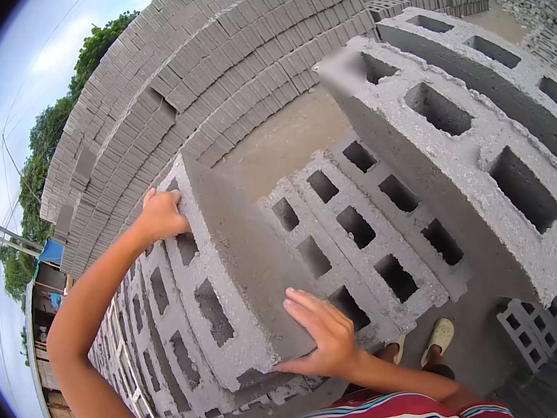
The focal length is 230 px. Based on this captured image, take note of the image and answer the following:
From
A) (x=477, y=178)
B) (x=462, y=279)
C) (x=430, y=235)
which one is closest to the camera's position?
(x=477, y=178)

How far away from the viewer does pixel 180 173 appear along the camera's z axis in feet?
1.263

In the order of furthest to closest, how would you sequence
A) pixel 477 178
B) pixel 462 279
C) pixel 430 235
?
pixel 430 235 > pixel 462 279 > pixel 477 178

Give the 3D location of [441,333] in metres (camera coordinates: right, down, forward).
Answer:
(0.772, 0.614, 0.805)

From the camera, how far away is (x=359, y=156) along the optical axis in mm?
448

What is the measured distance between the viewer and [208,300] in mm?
273

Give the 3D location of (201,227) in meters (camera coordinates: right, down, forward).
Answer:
(-0.098, 0.023, 0.287)

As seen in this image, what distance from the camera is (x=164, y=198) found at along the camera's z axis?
0.315 meters

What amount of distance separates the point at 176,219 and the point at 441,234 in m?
0.400

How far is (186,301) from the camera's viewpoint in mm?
266

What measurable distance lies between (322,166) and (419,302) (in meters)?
0.325

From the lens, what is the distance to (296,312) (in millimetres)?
239

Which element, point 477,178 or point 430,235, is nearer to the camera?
point 477,178

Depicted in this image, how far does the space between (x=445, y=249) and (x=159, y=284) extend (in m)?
0.470

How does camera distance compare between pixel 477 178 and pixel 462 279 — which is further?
pixel 462 279

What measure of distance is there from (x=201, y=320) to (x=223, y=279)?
6.3 centimetres

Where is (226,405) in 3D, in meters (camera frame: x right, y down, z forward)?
(-0.069, 0.214, 0.186)

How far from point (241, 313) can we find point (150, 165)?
241.7cm

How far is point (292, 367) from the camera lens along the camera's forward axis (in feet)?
0.712

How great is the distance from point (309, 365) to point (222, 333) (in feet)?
0.348

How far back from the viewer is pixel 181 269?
0.954ft

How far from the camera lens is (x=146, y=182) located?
234.0 cm

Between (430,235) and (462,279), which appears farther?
(430,235)
